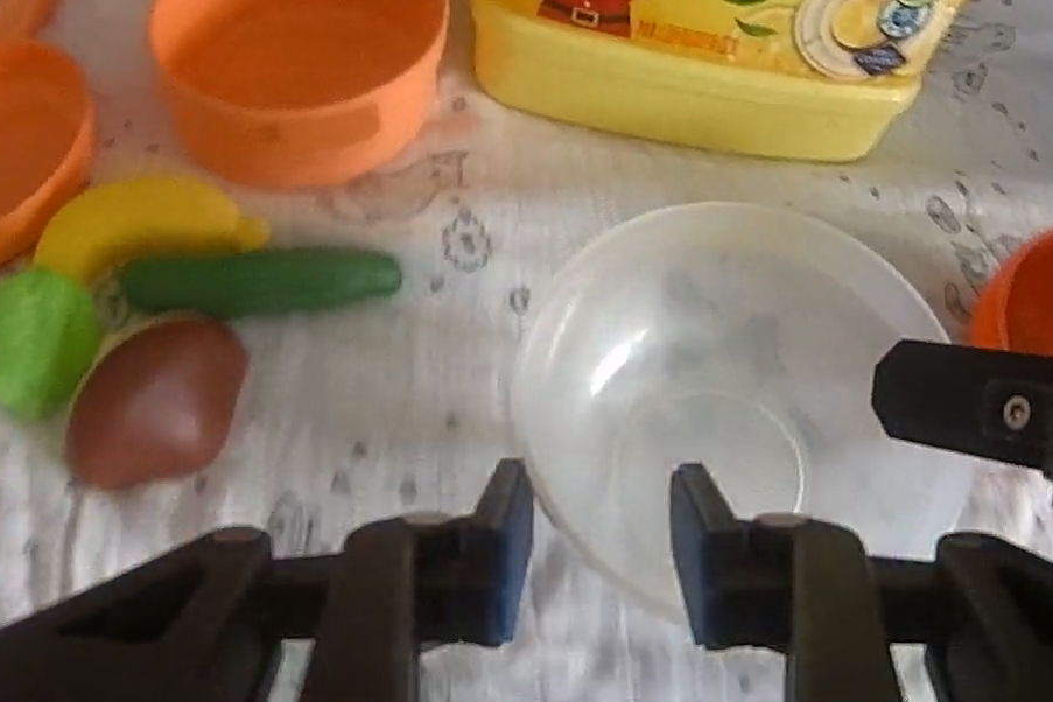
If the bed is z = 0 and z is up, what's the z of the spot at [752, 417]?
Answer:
5.0 centimetres
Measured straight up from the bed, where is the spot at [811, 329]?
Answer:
6.0 centimetres
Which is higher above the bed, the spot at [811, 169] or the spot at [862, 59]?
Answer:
the spot at [862, 59]
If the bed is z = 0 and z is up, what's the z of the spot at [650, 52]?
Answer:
3.4 centimetres
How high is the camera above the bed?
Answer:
20.4 centimetres
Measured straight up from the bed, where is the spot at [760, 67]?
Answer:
3.6 centimetres
